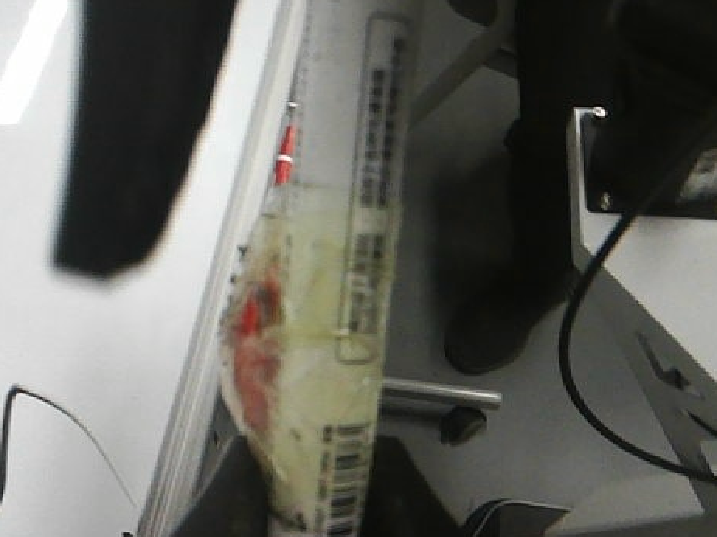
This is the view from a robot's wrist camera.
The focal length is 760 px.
Query: The spot at (306, 87) nearer to the lens than the spot at (239, 450)?
[a] Yes [b] No
Result: a
Query: Tell me how much more distant the spot at (197, 165) is than the spot at (61, 415).
[a] 4.6 centimeters [b] 8.8 centimeters [c] 2.4 centimeters [d] 16.7 centimeters
Result: b
Query: Depth reading at the spot at (436, 236)?
[a] 55.2 centimeters [b] 140.3 centimeters [c] 88.0 centimeters
Result: b
Query: Where along the depth axis is the spot at (457, 264), counting from the camera?
[a] 281.9 centimeters [b] 137.5 centimeters
Result: b
